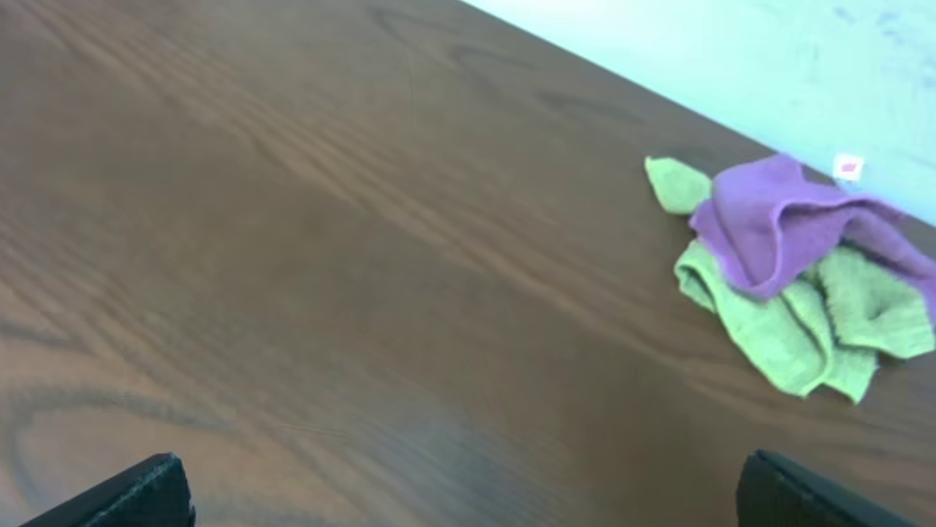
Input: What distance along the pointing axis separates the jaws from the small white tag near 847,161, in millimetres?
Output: Approximately 339 millimetres.
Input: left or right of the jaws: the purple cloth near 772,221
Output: My answer: right.
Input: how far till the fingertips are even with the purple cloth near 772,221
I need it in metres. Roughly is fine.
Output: I'd say 0.30 metres.
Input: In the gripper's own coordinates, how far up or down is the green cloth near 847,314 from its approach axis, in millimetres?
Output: The gripper should go 112 millimetres down.
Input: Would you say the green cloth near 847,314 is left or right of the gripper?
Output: The green cloth near 847,314? right.
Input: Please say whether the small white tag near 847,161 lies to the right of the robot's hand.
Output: yes
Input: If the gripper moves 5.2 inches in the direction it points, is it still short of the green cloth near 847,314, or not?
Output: yes
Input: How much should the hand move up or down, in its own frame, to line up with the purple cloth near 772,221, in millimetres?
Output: Shift 46 millimetres down.
